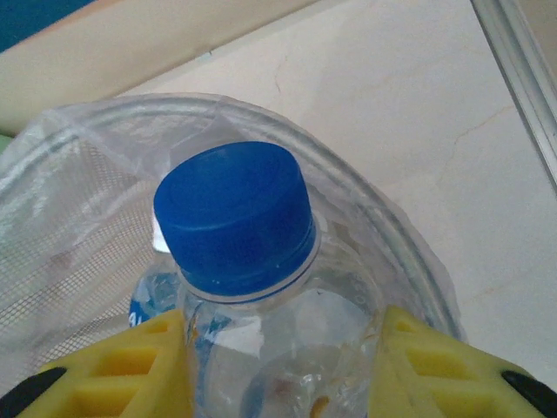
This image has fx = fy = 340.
The bin at 78,200 nearer to the lens than the blue-capped bottle at 235,218?
(A) Yes
(B) No
(B)
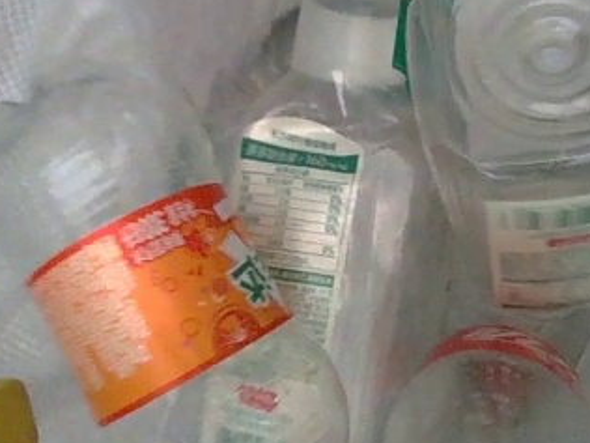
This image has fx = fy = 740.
The orange-labelled bottle at 148,296 nearer to the lens than point 284,227?
(A) No
(B) Yes
(B)
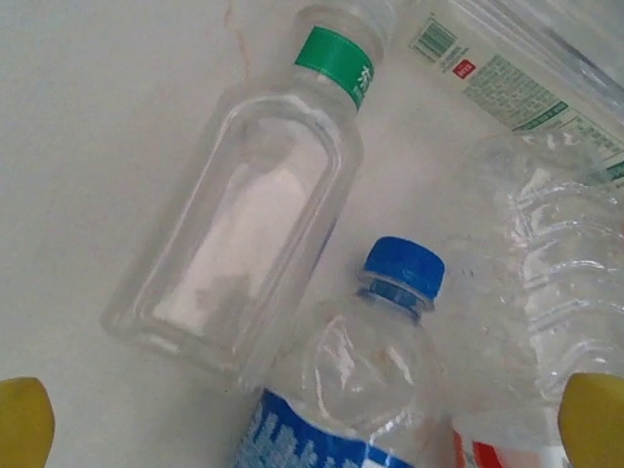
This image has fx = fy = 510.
Point 278,423 nearer to the lens than point 333,18?
(A) No
(B) Yes
(B)
